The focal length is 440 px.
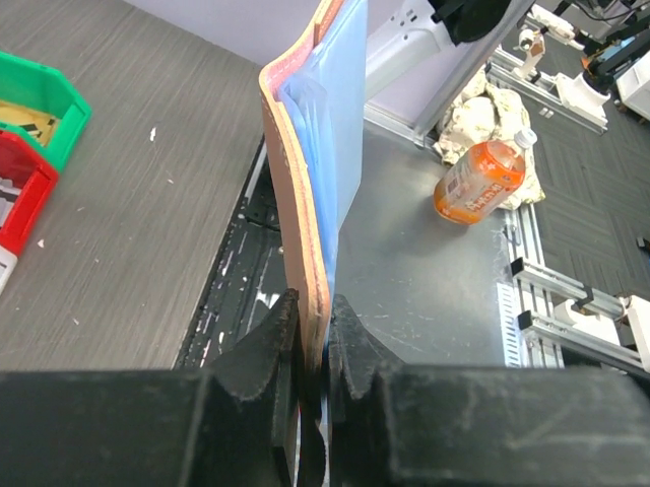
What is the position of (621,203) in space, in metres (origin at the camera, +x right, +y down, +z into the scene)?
(2.033, -0.275, 3.022)

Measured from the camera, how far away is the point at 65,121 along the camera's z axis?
544 mm

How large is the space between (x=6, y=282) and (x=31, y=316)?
4.3 cm

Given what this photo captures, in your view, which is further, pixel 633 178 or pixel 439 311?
pixel 633 178

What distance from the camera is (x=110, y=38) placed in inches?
28.26

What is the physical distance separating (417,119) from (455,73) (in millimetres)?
119

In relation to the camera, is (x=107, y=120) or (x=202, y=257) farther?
(x=107, y=120)

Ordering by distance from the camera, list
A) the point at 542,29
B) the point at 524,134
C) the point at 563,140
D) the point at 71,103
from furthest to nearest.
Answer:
the point at 563,140, the point at 542,29, the point at 524,134, the point at 71,103

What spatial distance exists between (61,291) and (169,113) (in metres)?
0.334

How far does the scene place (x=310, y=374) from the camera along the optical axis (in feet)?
0.352

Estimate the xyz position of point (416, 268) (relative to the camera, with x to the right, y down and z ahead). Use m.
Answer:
(0.149, 0.041, 0.717)

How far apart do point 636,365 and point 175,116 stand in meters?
0.898

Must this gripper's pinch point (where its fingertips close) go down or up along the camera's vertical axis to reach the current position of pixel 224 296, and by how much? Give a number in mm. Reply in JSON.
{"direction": "down", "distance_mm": 49}

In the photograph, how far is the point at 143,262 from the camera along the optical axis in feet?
1.753

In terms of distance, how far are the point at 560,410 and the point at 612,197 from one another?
141.01 inches

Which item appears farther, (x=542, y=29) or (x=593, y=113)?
(x=593, y=113)

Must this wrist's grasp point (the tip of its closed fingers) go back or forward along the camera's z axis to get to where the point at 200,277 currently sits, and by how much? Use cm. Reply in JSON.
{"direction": "forward", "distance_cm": 40.6}

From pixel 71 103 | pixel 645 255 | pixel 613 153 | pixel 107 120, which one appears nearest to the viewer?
pixel 71 103

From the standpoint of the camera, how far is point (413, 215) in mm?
785

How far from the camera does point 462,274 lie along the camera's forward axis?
755mm

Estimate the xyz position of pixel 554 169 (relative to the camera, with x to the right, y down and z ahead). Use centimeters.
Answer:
(150.1, -48.2, 288.9)

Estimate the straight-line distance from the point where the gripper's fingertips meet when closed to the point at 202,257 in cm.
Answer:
45.2

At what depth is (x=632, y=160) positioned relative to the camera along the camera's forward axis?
138.17 inches

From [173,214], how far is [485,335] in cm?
51.0

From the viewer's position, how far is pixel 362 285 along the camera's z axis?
65.3 centimetres

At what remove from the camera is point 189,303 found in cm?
53.0

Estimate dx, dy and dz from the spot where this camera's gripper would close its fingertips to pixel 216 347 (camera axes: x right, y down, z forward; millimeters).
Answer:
(-123, 104, 366)
